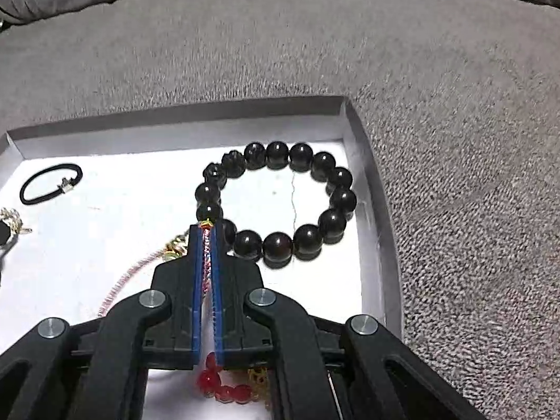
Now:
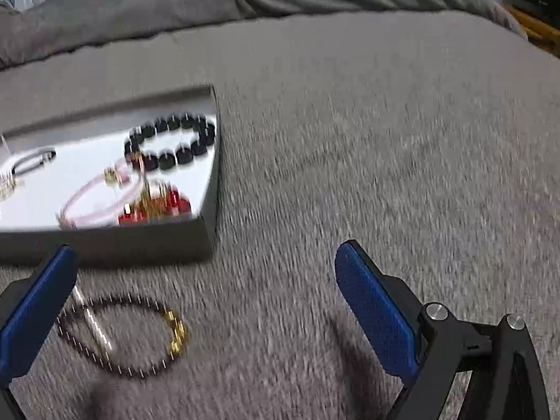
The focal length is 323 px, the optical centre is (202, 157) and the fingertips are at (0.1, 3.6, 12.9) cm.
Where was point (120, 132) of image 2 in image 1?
[185, 150]
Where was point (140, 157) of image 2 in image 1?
[227, 227]
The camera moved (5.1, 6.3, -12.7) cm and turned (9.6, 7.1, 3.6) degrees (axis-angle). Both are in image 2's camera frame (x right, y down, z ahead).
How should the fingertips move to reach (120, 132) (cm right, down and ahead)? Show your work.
Same point in image 1: (185, 150)
Lens distortion: small
Corrected for the turn = (185, 150) rotated by (-9.6, -7.1, -3.6) degrees = (145, 207)
Disparity in y = 207 - 132 = 75 px
Pixels from centre = 207 - 157 = 50 px
Depth = (focal length * move down - pixels from centre * move ahead) / disparity = (323 * 6.3 - 50 * (-12.7)) / 75 = (2034.9 - (-635)) / 75 = 2669.9 / 75 = 35.6 cm
Right of the camera ~ -9.3 cm
Down from the camera ~ -2.9 cm
Offset = (right, down, depth) - fingertips = (-9.3, -2.9, 35.6) - (0.1, 3.6, 12.9) = (-9.4, -6.5, 22.7) cm
Is that point where the fingertips would close? no
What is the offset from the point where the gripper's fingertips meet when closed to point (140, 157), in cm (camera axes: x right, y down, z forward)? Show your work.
Same point in image 1: (227, 227)
Lens distortion: small
Corrected for the turn = (227, 227) rotated by (-9.6, -7.1, -3.6) degrees = (193, 286)
Disparity in y = 286 - 157 = 129 px
Pixels from centre = 286 - 157 = 129 px
Depth = (focal length * move down - pixels from centre * move ahead) / disparity = (323 * 6.3 - 129 * (-12.7)) / 129 = (2034.9 - (-1638.3)) / 129 = 3673.2 / 129 = 28.5 cm
Right of the camera = (x - centre x) * depth / focal length = (140 - 202) * 28.5 / 323 = -5.5 cm
Down from the camera = (y - centre y) * depth / focal length = (157 - 157) * 28.5 / 323 = 0.0 cm
Offset = (right, down, depth) - fingertips = (-5.5, 0.0, 28.5) - (0.1, 3.6, 12.9) = (-5.6, -3.6, 15.6) cm
Is that point where the fingertips would close? no
